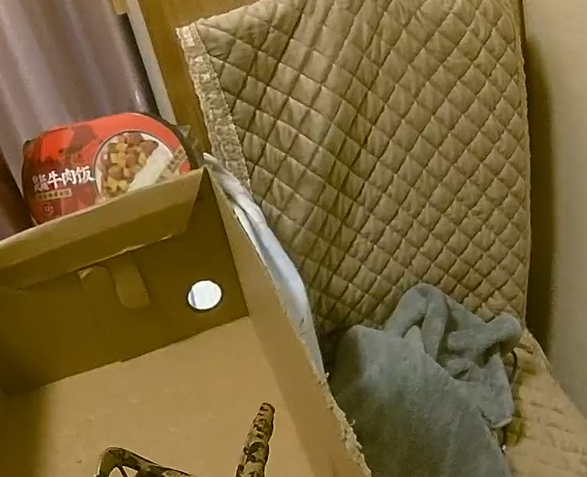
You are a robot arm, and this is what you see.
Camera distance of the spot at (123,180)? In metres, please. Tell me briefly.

The camera sees the spot at (123,180) at a depth of 0.576 m.

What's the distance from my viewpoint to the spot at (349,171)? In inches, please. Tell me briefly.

The spot at (349,171) sits 27.4 in from the camera.

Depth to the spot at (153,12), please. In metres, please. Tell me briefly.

The range from the camera to the spot at (153,12) is 0.626 m.

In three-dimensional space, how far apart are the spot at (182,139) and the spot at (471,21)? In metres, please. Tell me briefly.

The straight-line distance between the spot at (182,139) and the spot at (471,21) is 0.380 m.

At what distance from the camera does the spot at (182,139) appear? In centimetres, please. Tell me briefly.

Looking through the camera, the spot at (182,139) is about 55.9 cm away.

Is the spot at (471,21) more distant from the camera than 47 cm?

Yes.

